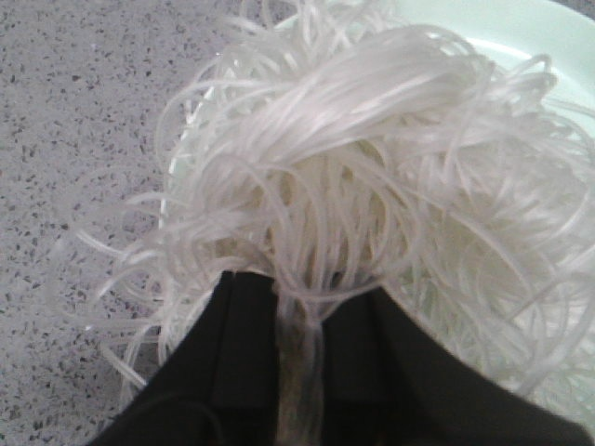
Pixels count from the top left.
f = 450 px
Prompt: how far between the surface at (x=48, y=14) and the surface at (x=307, y=345)
Response: 19.7 centimetres

Prompt: What is the depth value of the surface at (x=168, y=168)?
Response: 17.2 centimetres

Prompt: Need the closer of the surface at (x=48, y=14) and the surface at (x=66, y=284) to the camera.
Response: the surface at (x=66, y=284)

Prompt: depth of the surface at (x=539, y=43)
Response: 17.2 centimetres

